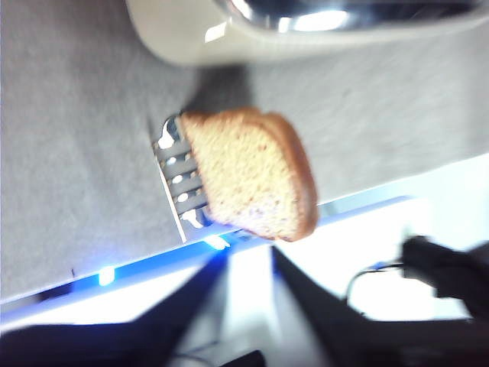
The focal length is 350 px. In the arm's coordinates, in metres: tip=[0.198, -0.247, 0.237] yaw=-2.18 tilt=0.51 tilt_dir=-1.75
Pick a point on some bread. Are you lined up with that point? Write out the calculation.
Bread: at (248, 153)
Spot straight below the gripper: (140, 183)
Error right in the image ≈ 0.065 m
Error up in the image ≈ 0.032 m
Image right, in the arm's axes = (cos(yaw), sin(yaw)) = (cos(-2.18), sin(-2.18)) = (-0.572, -0.820)
Image up, in the arm's axes = (-sin(yaw), cos(yaw)) = (0.820, -0.572)
Move = error right * image right + error up * image up = 0.065 * (-0.572, -0.820) + 0.032 * (0.820, -0.572) = (-0.011, -0.072) m
Goal = tip + move = (0.198, -0.247) + (-0.011, -0.072) = (0.187, -0.319) m
Length of the move = sqrt((-0.011)^2 + (-0.072)^2) = 0.073 m
Lined up (within 0.02 m)? 0.073 >= 0.02, so no
